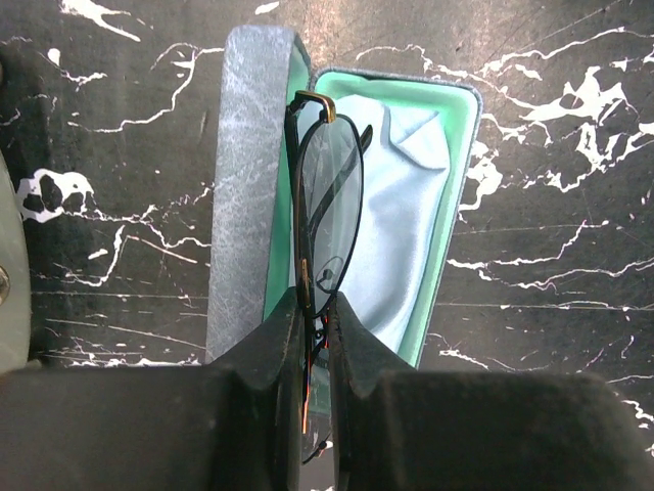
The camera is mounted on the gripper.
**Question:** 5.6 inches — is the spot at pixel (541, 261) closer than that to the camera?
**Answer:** nope

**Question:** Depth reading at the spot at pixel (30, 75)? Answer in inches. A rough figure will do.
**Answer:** 7 inches.

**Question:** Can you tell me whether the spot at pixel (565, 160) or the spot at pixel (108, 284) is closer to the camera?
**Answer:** The spot at pixel (565, 160), by the look of it.

